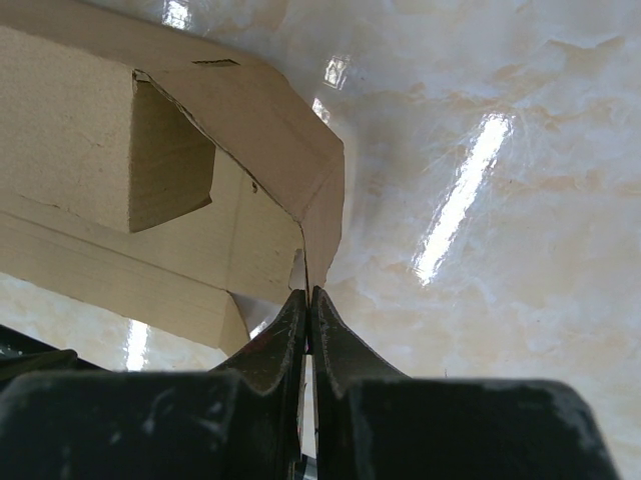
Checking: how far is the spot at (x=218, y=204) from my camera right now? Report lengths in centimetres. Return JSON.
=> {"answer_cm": 22.7}
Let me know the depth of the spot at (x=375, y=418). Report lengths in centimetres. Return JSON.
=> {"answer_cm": 3.1}
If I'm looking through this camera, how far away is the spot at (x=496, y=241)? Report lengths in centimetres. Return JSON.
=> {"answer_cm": 20.5}
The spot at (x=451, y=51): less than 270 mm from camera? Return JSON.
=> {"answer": true}
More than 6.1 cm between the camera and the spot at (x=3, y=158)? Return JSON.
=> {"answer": true}
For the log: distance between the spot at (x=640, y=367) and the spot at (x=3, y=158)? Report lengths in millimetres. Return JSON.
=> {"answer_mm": 308}
